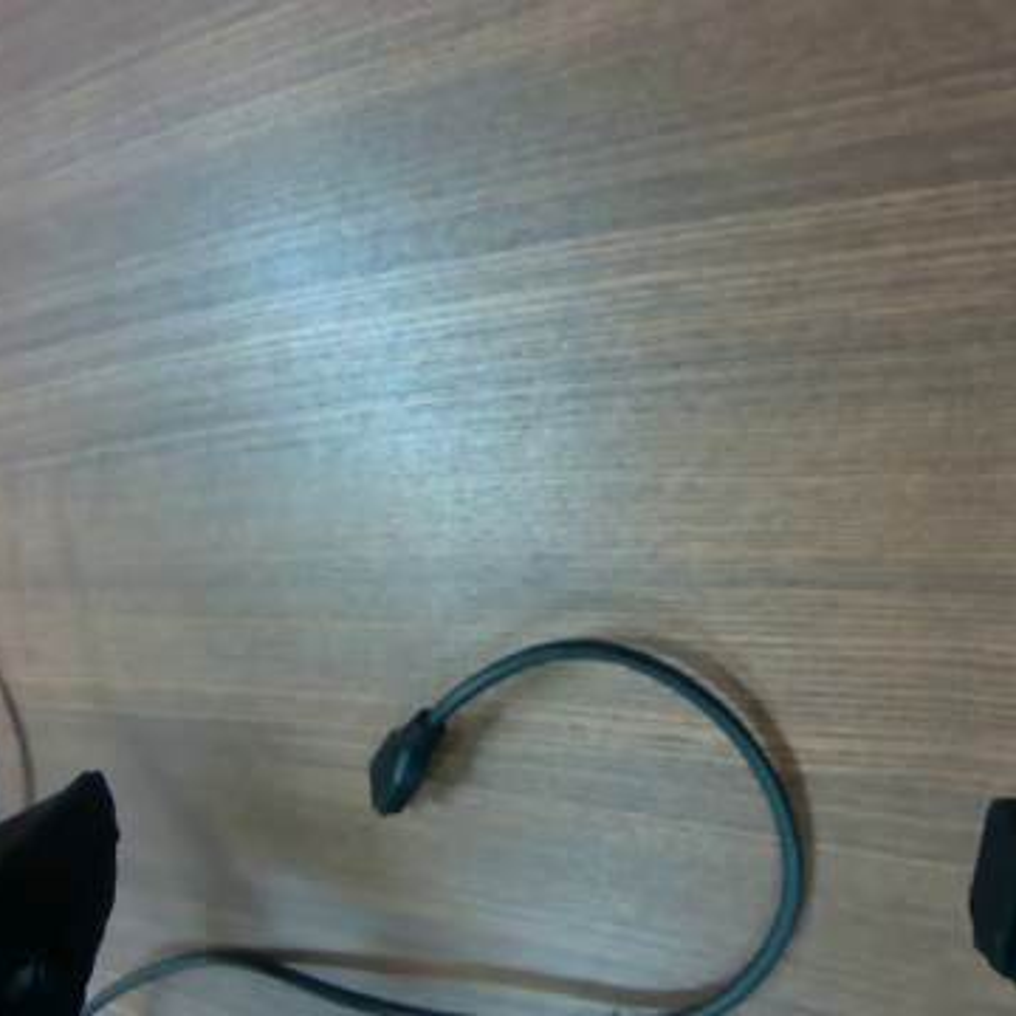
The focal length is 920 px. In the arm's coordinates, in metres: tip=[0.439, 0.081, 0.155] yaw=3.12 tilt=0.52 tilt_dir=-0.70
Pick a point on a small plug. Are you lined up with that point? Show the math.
Small plug: at (402, 760)
Spot straight below the gripper: (811, 574)
Gap right in the image: about -0.127 m
Gap up in the image: about -0.071 m
Image right, in the arm's axes = (cos(yaw), sin(yaw)) = (cos(3.12), sin(3.12)) = (-1.000, 0.022)
Image up, in the arm's axes = (-sin(yaw), cos(yaw)) = (-0.022, -1.000)
Move = gap right * image right + gap up * image up = -0.127 * (-1.000, 0.022) + (-0.071) * (-0.022, -1.000) = (0.129, 0.068) m
New position = tip + move = (0.439, 0.081) + (0.129, 0.068) = (0.568, 0.149) m
Length of the move = sqrt(0.129^2 + 0.068^2) = 0.146 m
Lined up (within 0.02 m)? 0.146 >= 0.02, so no
